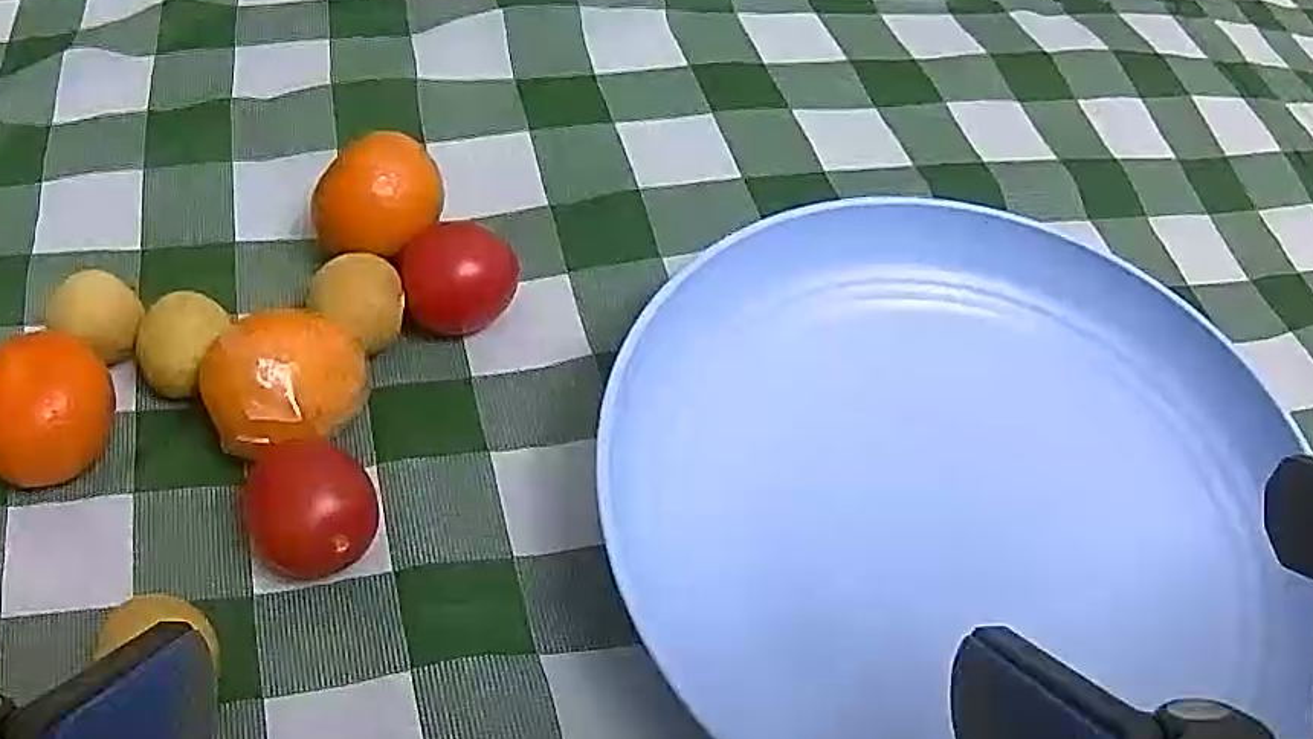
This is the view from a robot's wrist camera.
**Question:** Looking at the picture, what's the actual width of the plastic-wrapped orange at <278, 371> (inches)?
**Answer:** Something like 1.6 inches.

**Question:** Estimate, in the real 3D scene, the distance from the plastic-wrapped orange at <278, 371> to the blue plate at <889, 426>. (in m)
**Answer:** The distance is about 0.156 metres.

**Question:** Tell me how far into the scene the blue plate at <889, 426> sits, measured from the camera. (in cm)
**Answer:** Its depth is about 29.3 centimetres.

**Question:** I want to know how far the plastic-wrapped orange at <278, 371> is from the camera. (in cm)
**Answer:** Approximately 26.0 centimetres.

